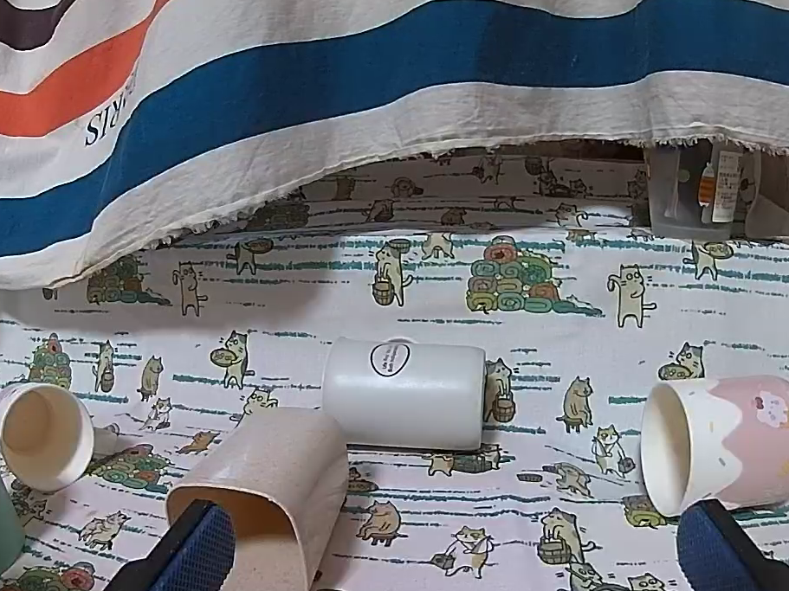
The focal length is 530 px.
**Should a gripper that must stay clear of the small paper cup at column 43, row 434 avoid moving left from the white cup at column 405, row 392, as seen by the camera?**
yes

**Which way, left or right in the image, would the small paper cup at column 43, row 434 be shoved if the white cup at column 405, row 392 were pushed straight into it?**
left

